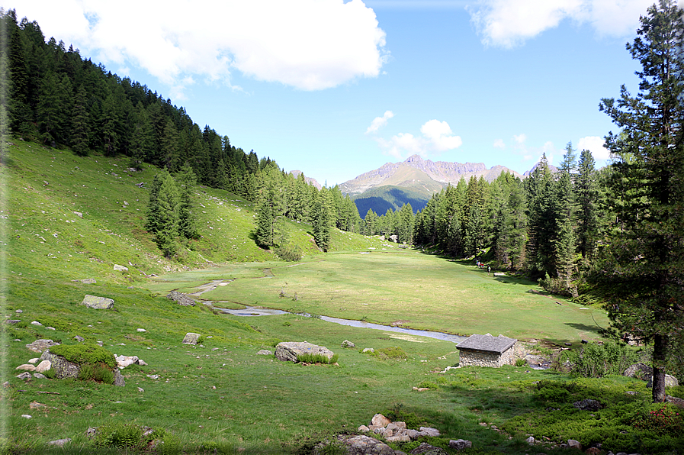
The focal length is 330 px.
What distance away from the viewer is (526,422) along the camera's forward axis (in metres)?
13.7

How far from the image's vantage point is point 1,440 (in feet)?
22.1

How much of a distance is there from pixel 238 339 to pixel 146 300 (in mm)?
12528

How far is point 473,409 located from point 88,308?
2742 centimetres

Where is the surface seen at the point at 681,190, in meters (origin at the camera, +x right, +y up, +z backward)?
(13.41, 1.46, -12.87)

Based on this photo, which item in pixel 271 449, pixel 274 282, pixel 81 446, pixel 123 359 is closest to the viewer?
pixel 81 446

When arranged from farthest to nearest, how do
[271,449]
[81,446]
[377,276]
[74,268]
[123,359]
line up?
[377,276] → [74,268] → [123,359] → [271,449] → [81,446]

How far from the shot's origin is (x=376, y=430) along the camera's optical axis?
12328 mm

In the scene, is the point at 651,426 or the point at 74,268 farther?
the point at 74,268

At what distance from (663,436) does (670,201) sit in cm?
913

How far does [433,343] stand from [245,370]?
844 inches

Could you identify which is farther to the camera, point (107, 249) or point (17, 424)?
point (107, 249)

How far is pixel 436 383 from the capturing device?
2039cm

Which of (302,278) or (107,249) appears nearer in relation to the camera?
(107,249)

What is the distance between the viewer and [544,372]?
2323 centimetres

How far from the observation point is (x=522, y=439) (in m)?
12.3

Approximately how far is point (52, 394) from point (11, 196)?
5815cm

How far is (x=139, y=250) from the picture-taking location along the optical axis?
65438mm

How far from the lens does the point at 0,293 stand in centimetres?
2103

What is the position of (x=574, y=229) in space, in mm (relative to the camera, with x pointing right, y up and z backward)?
(48564, -398, -68000)

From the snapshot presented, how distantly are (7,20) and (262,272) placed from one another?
2730 inches

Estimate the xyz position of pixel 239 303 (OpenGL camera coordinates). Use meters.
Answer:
(-15.51, -11.43, -49.06)

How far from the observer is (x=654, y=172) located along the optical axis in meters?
14.0
